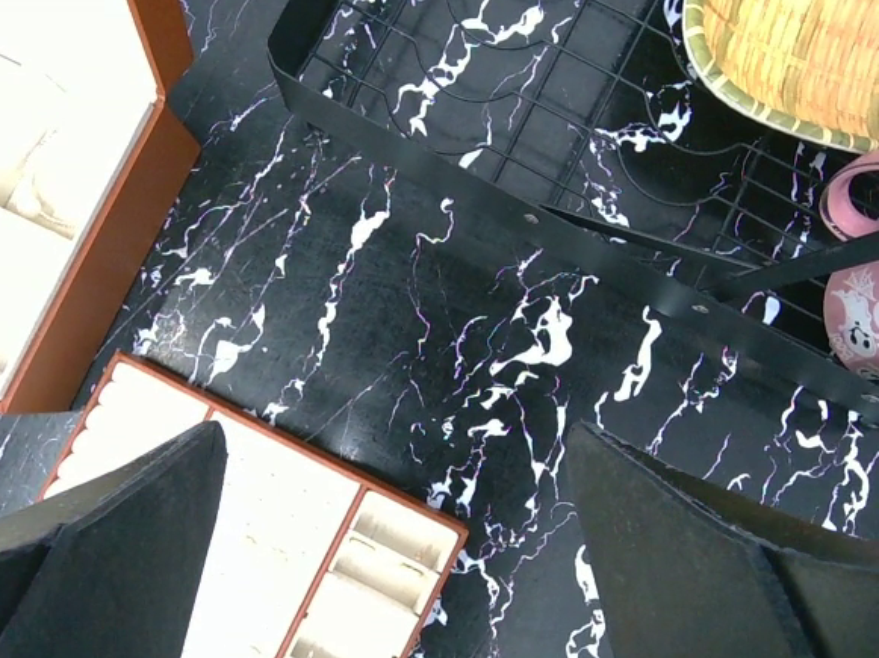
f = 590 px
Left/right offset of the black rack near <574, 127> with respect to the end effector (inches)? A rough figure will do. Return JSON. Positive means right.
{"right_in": 4}

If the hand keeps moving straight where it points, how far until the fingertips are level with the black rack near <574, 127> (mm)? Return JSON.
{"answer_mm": 251}

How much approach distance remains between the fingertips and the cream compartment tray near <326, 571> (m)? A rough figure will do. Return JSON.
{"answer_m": 0.03}

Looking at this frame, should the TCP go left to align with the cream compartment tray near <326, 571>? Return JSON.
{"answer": true}

